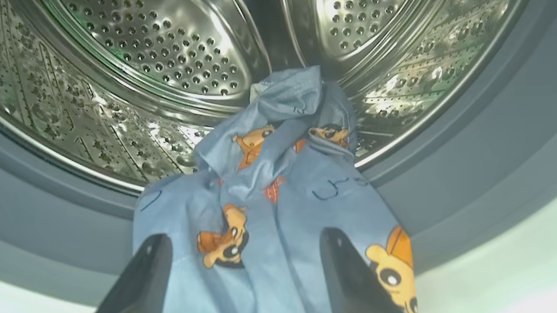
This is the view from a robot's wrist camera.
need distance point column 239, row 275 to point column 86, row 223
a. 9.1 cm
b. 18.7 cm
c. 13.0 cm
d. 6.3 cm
a
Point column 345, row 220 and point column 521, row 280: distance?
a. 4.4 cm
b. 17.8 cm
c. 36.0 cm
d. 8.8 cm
d
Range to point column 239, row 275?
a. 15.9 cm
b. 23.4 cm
a
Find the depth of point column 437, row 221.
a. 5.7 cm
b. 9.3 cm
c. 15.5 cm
c
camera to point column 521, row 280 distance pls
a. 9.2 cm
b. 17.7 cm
b
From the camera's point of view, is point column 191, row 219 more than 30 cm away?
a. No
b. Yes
a
